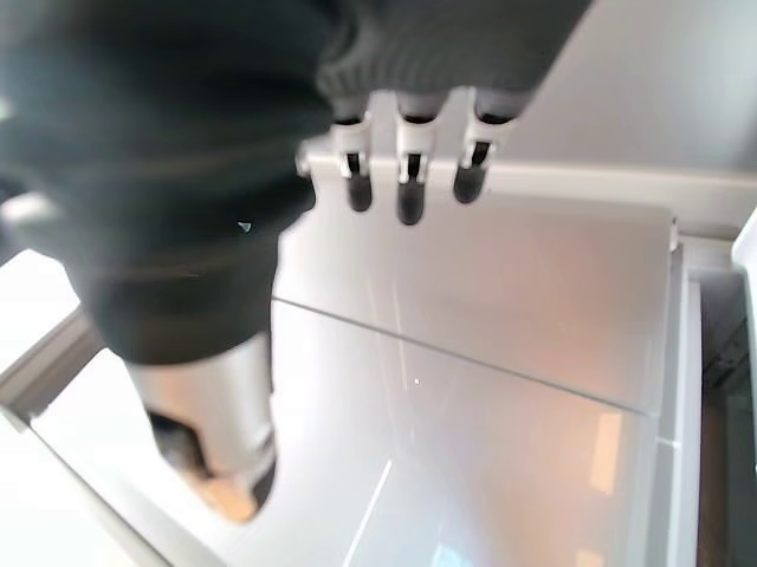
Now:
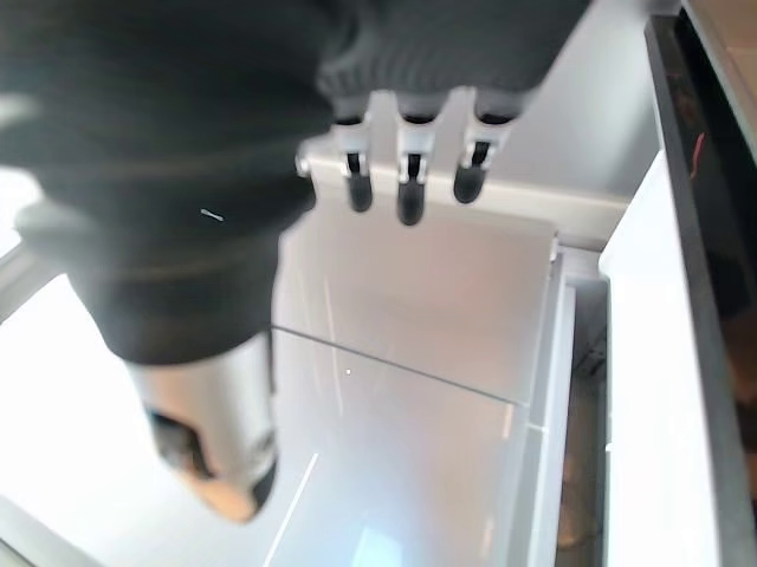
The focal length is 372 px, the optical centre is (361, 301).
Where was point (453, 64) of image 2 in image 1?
on the gripper
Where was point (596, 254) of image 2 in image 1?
[726, 243]
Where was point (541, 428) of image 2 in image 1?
[672, 443]
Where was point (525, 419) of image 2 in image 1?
[654, 433]
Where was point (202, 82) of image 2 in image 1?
on the gripper
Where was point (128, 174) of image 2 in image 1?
on the gripper
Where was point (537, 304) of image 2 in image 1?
[656, 300]
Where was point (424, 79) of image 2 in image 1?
on the gripper
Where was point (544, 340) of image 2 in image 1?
[668, 342]
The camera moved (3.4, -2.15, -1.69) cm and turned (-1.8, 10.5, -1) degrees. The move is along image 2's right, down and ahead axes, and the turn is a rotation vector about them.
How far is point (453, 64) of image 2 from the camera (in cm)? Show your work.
Same point in image 1: it moves with the camera, so can't triangulate
Depth by eye ≈ 6.5 cm
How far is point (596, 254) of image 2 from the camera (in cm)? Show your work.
Same point in image 1: (726, 243)
Lens distortion: small
Corrected for the turn = (726, 243) rotated by (1.8, -10.5, 1) degrees = (614, 245)
Shift in x = 614 - 596 = 18 px
Pixels from centre = 614 - 361 = 253 px
Depth = (focal length · move right - pixels from centre · move ahead) / shift = (372 · 3.4 - 253 · (-1.69)) / 18 = (1264.8 - (-427.57)) / 18 = 1692.37 / 18 = 94.0 cm
